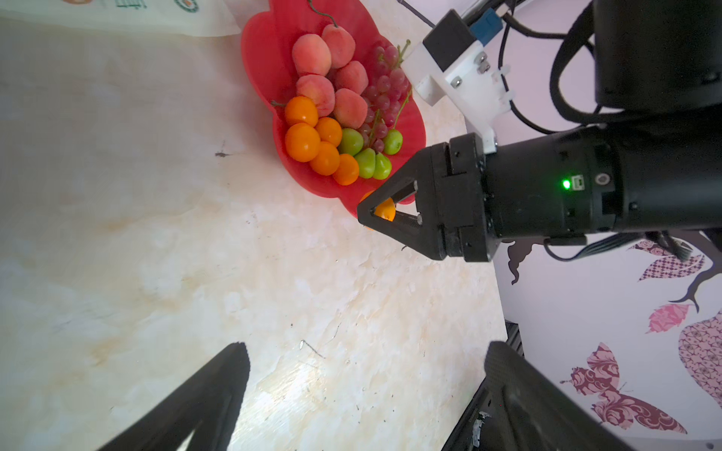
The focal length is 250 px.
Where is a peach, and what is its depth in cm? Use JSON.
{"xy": [312, 53], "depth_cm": 26.0}
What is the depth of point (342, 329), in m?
0.281
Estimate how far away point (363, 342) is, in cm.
29.8
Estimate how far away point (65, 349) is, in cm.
14.5
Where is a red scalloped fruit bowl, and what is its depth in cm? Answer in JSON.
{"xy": [274, 29], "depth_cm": 22.9}
